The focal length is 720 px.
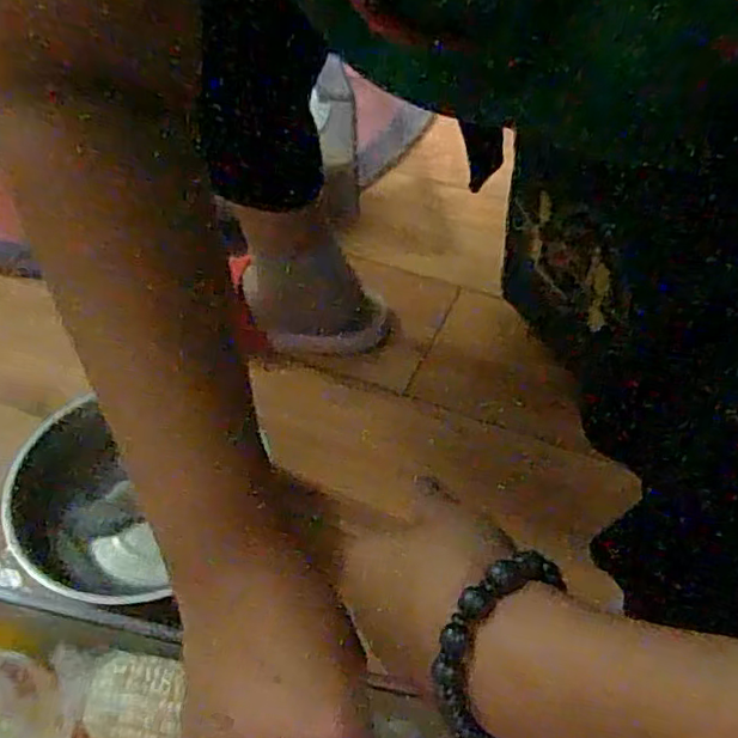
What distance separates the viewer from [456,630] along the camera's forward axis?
8.38 inches

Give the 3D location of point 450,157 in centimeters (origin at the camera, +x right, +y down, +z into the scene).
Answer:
(9.6, -24.3, 93.2)

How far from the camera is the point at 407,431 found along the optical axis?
0.719 m

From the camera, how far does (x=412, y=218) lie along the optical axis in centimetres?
90.7

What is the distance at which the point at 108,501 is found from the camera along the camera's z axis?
59.1 cm

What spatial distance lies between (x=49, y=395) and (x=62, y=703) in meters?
0.406

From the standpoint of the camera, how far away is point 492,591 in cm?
21.6

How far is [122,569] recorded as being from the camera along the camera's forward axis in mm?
571

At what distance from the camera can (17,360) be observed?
0.728 meters

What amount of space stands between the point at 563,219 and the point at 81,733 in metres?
0.499

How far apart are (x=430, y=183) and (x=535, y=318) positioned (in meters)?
0.324

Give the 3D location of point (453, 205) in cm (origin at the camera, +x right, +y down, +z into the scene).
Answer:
(9.7, -18.1, 89.4)

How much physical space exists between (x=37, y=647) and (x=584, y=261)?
0.474 meters

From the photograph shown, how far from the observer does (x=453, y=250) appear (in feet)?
2.830

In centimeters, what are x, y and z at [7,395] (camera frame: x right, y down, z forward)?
(-35.6, 2.9, 70.8)

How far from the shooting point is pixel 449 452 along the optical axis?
70.8cm
